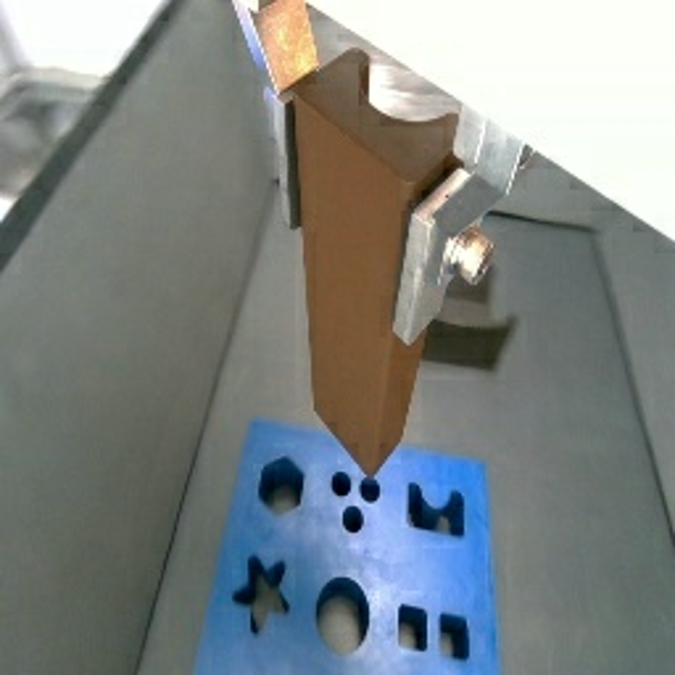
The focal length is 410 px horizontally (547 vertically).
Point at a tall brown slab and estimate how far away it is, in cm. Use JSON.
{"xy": [365, 172], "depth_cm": 11.9}
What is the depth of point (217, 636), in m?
0.32
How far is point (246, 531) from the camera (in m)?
0.35
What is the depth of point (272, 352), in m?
0.51
